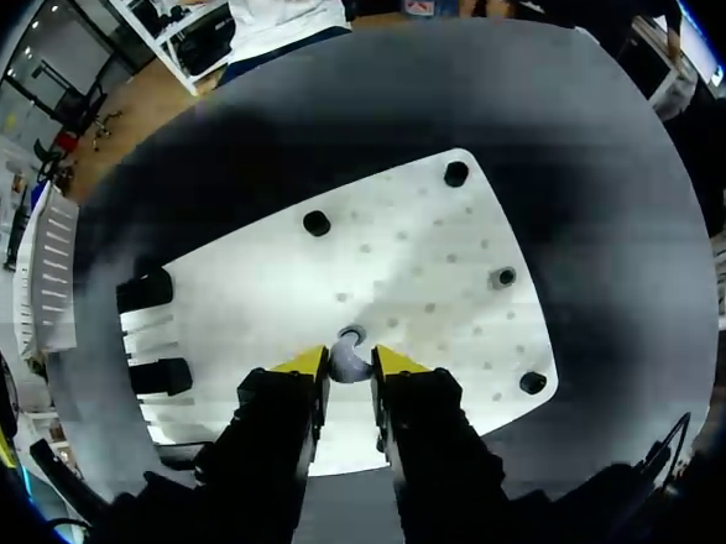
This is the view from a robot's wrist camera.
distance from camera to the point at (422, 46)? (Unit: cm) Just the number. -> 16.6
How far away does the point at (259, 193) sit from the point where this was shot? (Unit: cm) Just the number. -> 15.9
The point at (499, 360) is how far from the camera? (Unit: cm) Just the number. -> 11.8
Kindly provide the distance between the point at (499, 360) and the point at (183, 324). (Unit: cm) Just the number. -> 19.2
